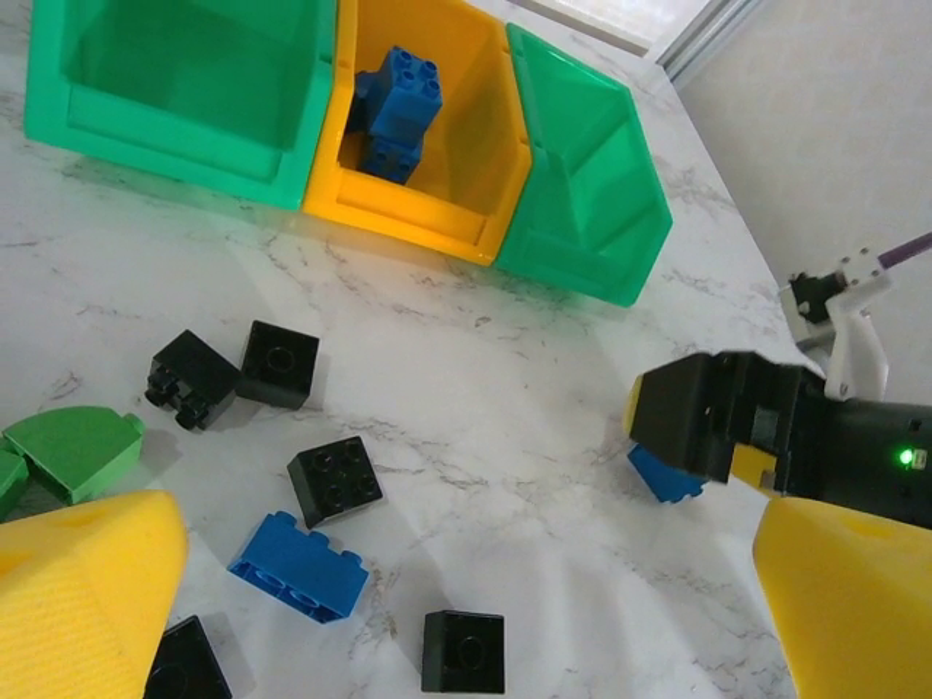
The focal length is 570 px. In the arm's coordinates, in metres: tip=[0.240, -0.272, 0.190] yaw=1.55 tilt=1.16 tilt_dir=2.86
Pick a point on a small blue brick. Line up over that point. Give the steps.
Small blue brick: at (289, 564)
Spot straight below the gripper: (237, 625)
Offset right in the image ~ 0.009 m
Offset up in the image ~ 0.019 m
Image right, in the arm's axes = (cos(yaw), sin(yaw)) = (cos(1.55), sin(1.55)) = (0.021, 1.000)
Image up, in the arm's axes = (-sin(yaw), cos(yaw)) = (-1.000, 0.021)
Move = offset right * image right + offset up * image up = 0.009 * (0.021, 1.000) + 0.019 * (-1.000, 0.021) = (-0.019, 0.009) m
Target = tip + move = (0.240, -0.272) + (-0.019, 0.009) = (0.221, -0.263) m
Length of the move = sqrt((-0.019)**2 + 0.009**2) = 0.021 m
Lined up already (within 0.02 m)? 0.021 >= 0.02, so no
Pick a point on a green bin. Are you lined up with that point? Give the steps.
Green bin: at (590, 224)
Spot straight below the gripper: (237, 625)
Offset right in the image ~ 0.204 m
Offset up in the image ~ 0.305 m
Image right, in the arm's axes = (cos(yaw), sin(yaw)) = (cos(1.55), sin(1.55)) = (0.021, 1.000)
Image up, in the arm's axes = (-sin(yaw), cos(yaw)) = (-1.000, 0.021)
Move = offset right * image right + offset up * image up = 0.204 * (0.021, 1.000) + 0.305 * (-1.000, 0.021) = (-0.301, 0.210) m
Target = tip + move = (0.240, -0.272) + (-0.301, 0.210) = (-0.061, -0.062) m
Length of the move = sqrt((-0.301)**2 + 0.210**2) = 0.367 m
Lined up (within 0.02 m)? 0.367 >= 0.02, so no
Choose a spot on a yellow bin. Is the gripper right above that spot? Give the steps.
Yellow bin: at (455, 210)
Spot straight below the gripper: (237, 625)
Offset right in the image ~ 0.063 m
Offset up in the image ~ 0.220 m
Image right, in the arm's axes = (cos(yaw), sin(yaw)) = (cos(1.55), sin(1.55)) = (0.021, 1.000)
Image up, in the arm's axes = (-sin(yaw), cos(yaw)) = (-1.000, 0.021)
Move = offset right * image right + offset up * image up = 0.063 * (0.021, 1.000) + 0.220 * (-1.000, 0.021) = (-0.219, 0.068) m
Target = tip + move = (0.240, -0.272) + (-0.219, 0.068) = (0.021, -0.204) m
Length of the move = sqrt((-0.219)**2 + 0.068**2) = 0.229 m
Lined up (within 0.02 m)? 0.229 >= 0.02, so no
